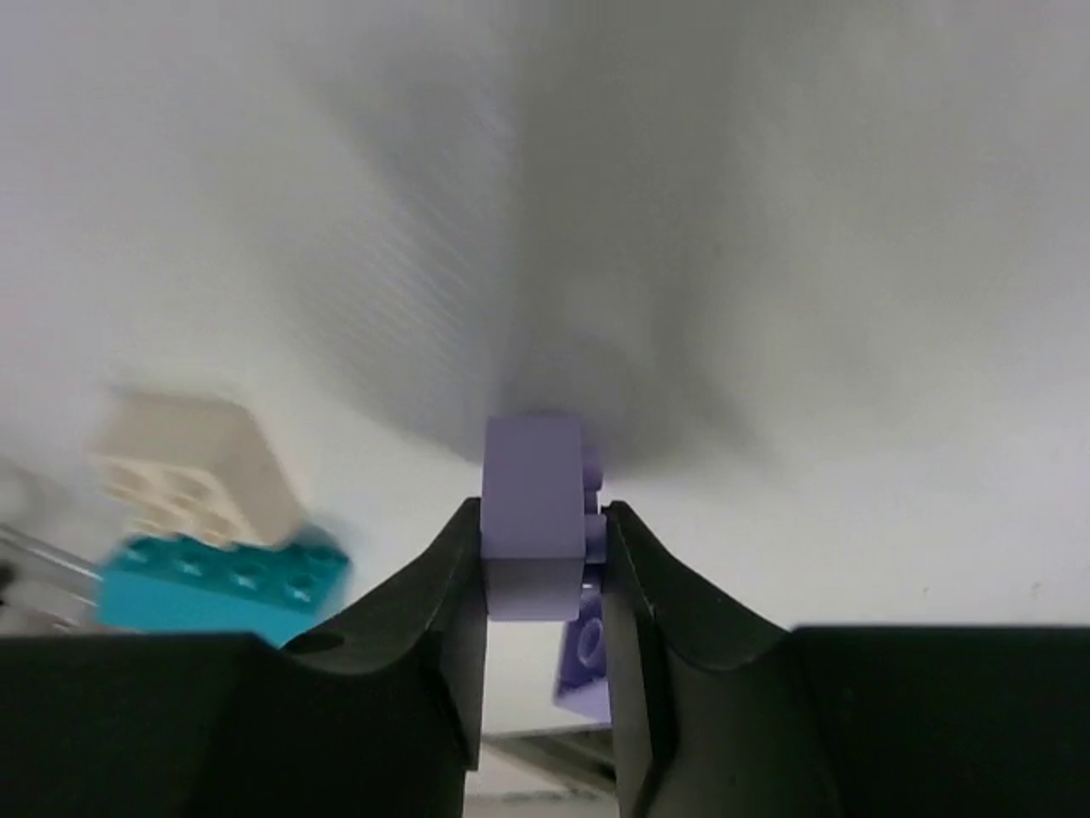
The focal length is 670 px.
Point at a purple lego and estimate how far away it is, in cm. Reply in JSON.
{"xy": [542, 527], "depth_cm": 12.1}
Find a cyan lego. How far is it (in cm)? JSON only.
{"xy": [179, 583], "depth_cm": 19.2}
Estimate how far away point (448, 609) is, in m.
0.087
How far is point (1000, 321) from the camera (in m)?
0.111
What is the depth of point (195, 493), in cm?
16.7
